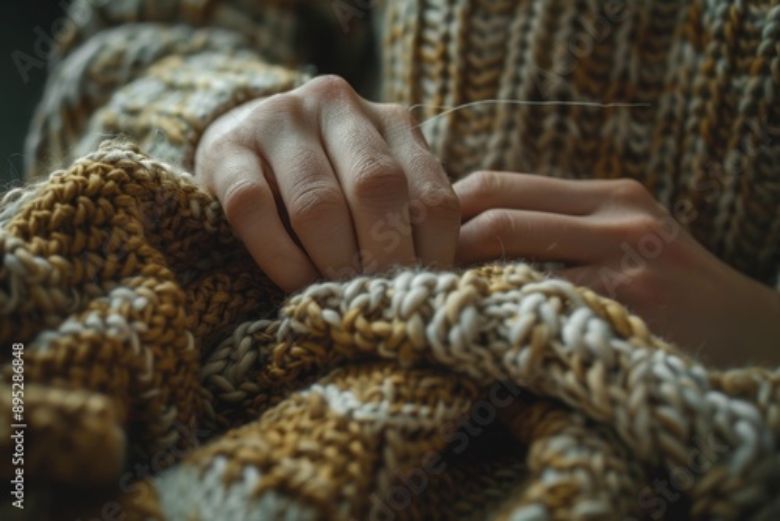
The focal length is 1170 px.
The thin thread at 534,103 — depth?
A: 17.5 inches
B: 8.0 inches
C: 38.2 inches
D: 83.1 inches
Answer: A
